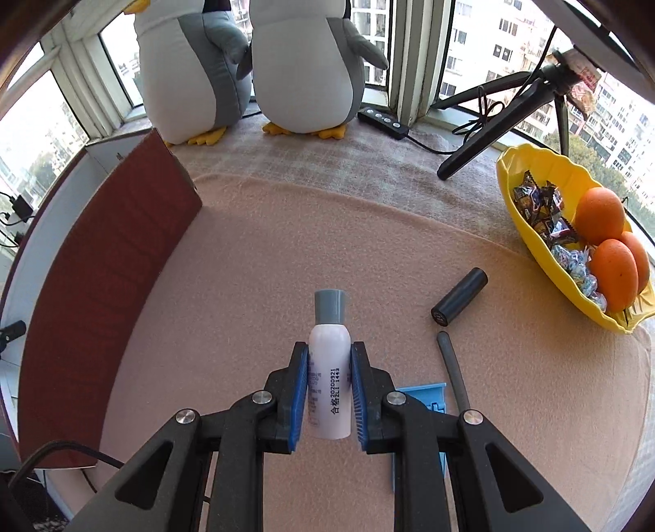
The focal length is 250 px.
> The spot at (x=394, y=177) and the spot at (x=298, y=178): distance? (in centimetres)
9.4 centimetres or so.
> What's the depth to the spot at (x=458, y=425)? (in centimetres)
6.4 centimetres.
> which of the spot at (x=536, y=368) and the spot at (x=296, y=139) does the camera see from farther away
The spot at (x=296, y=139), by depth.
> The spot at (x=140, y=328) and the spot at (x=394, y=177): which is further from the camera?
The spot at (x=394, y=177) sits farther back.
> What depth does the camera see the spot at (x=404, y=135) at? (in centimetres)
Somewhere near 25.2 centimetres.
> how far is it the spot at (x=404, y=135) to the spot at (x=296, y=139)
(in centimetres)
Estimated: 12.8 centimetres.
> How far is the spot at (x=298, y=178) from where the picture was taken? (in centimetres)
23.2 centimetres.
